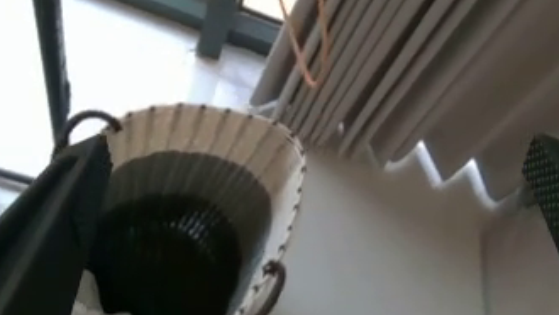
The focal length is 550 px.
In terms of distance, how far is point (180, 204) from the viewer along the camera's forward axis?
3.330 feet

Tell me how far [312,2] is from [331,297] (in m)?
0.629

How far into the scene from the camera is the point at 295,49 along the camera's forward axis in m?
1.142

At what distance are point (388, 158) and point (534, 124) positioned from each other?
33.0 centimetres

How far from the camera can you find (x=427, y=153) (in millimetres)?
1404

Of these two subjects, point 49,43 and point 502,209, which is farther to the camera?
point 502,209

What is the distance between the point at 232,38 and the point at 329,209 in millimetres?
488

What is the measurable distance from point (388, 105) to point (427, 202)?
1.014 feet

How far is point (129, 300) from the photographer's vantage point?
1.005 meters

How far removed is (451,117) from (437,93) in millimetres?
145

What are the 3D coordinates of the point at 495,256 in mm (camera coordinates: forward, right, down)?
(1316, 518, 238)

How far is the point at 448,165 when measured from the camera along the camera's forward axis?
133.1 cm

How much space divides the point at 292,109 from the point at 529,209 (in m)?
0.593

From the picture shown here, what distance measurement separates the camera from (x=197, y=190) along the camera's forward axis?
1000 mm

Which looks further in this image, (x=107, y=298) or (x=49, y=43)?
(x=107, y=298)

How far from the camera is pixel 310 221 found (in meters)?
1.263

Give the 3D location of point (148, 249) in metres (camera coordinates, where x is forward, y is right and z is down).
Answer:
(1.038, -0.251, 0.175)

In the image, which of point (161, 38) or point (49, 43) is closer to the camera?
point (49, 43)

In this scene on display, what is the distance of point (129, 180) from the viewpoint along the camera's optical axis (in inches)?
36.36

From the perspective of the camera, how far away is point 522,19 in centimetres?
93.5

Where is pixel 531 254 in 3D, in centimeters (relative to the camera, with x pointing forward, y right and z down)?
(122.2, 56.0, 21.7)
